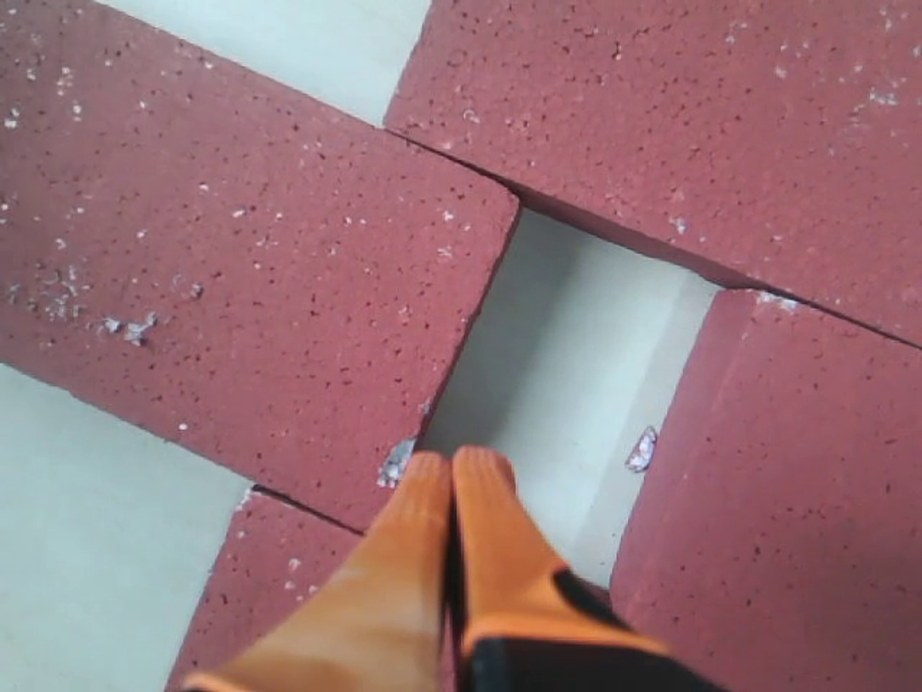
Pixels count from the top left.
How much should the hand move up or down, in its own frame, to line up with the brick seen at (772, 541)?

Down: 6.9 centimetres.

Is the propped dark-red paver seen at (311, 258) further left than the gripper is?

Yes.

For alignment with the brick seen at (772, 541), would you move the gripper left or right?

Right.

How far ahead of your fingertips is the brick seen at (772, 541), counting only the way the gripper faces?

7.9 centimetres.

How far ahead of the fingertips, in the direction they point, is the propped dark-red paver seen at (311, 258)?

11.8 centimetres.

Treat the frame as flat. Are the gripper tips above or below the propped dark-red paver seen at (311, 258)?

Below.

